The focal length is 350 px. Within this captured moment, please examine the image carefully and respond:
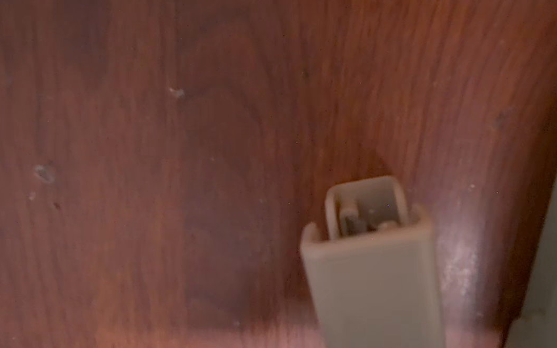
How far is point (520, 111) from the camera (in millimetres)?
85

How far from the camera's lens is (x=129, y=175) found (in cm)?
11.3

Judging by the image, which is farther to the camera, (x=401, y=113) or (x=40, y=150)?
(x=40, y=150)

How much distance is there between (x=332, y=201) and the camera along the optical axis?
97mm

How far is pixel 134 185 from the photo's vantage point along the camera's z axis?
114mm

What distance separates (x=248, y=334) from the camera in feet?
0.394

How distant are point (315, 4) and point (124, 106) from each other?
0.188 feet

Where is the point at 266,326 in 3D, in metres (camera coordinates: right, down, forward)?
(-0.003, 0.047, 0.118)

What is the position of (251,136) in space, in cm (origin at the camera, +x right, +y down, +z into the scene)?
(-0.6, -0.9, 10.3)

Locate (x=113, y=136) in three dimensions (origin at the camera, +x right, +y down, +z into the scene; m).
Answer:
(-0.043, -0.009, 0.111)

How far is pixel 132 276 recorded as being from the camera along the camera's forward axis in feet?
0.401

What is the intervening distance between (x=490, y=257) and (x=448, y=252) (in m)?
0.014

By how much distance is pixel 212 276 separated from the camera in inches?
4.60

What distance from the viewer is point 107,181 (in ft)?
0.378

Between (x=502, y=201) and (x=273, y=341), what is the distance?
0.277 feet

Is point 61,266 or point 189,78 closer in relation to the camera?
point 189,78

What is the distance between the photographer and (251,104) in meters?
0.101

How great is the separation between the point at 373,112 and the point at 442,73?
0.068 ft

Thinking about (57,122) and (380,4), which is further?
(57,122)

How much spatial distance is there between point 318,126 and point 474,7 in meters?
0.049

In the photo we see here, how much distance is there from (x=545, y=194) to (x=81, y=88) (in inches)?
5.17
